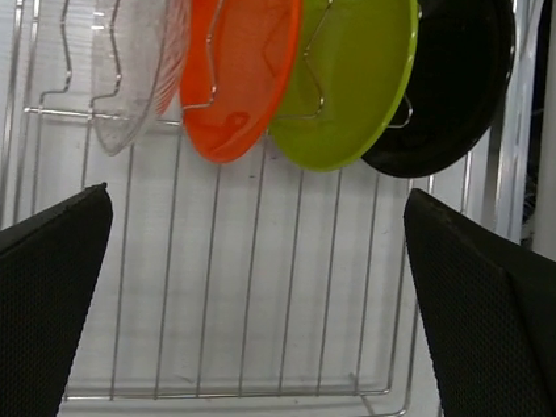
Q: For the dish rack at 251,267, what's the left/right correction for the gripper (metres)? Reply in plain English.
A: Measured sideways from the fingers, the position of the dish rack at 251,267 is 0.014 metres to the left.
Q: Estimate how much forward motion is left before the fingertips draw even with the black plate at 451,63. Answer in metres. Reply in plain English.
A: Counting only the direction the gripper points, the black plate at 451,63 is ahead of the jaw tips by 0.146 metres.
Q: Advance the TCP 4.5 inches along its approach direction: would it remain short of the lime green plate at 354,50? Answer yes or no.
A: Yes
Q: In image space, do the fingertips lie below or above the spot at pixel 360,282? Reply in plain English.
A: In the image, the fingertips are above the spot at pixel 360,282.
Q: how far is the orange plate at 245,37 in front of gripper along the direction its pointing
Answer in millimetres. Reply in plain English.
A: Projected onto the approach axis, the distance from the fingertips to the orange plate at 245,37 comes to 149 millimetres.
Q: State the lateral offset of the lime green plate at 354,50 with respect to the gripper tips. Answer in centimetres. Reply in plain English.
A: Centering the tool tip on the lime green plate at 354,50 calls for a sideways translation of 5.0 centimetres to the right.
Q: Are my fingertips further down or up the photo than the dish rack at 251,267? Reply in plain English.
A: In the photo, the fingertips appear further up.
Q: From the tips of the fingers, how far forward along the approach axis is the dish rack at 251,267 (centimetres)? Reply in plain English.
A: The forward offset of the dish rack at 251,267 from the gripper's fingertips along the gripper's axis is 9.3 centimetres.
